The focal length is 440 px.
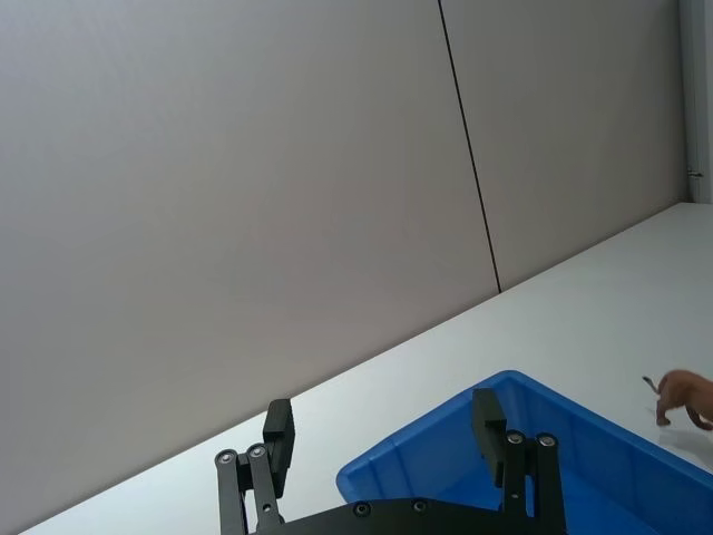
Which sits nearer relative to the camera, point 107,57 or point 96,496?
point 107,57

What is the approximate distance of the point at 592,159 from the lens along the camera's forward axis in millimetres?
702

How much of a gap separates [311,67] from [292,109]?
55 mm

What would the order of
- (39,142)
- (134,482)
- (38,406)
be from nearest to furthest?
(39,142) < (38,406) < (134,482)

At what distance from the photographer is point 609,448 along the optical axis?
0.296m

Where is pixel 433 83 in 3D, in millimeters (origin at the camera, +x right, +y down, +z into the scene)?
(99, -234, 577)

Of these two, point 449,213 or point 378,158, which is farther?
point 449,213

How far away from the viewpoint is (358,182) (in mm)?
561

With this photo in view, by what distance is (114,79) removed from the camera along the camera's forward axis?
0.442 meters

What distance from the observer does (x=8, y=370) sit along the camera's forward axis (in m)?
0.448

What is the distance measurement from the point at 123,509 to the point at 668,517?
0.493 meters

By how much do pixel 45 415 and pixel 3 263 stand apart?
0.168 metres

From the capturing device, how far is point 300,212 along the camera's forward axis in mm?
539

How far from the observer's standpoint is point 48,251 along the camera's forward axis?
44.5 centimetres

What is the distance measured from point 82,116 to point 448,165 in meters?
0.436

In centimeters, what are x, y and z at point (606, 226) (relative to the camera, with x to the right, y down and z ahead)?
(42.2, -5.8, 74.1)

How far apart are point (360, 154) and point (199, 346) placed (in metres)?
0.305

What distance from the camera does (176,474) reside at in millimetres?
491

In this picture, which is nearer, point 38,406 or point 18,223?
point 18,223

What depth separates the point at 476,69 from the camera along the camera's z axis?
0.596 meters

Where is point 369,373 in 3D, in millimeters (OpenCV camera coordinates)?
(14, 147, 572)

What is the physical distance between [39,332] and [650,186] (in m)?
0.919

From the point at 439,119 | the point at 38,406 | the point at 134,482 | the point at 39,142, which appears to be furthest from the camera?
the point at 439,119
